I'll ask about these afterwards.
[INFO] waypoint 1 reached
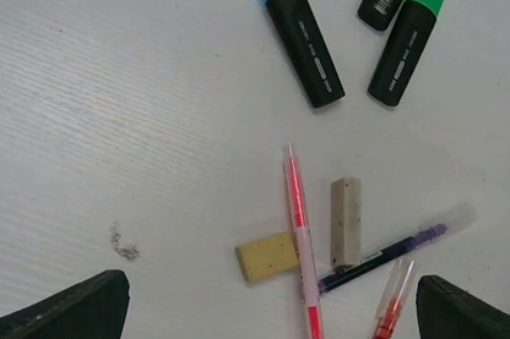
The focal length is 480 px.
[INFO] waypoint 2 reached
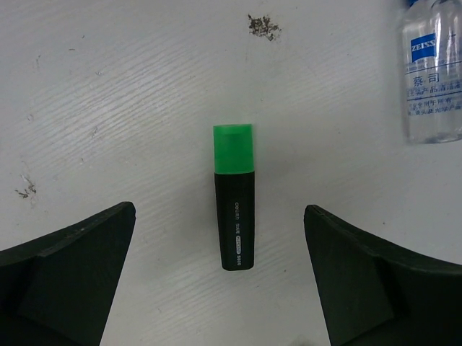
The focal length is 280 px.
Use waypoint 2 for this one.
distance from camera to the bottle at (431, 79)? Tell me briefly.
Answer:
I'd estimate 17.3 cm.
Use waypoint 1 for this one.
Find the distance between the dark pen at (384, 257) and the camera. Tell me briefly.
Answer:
It's 31.4 cm away.
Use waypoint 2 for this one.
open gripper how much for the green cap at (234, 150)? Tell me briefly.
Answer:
It measures about 2.6 cm.
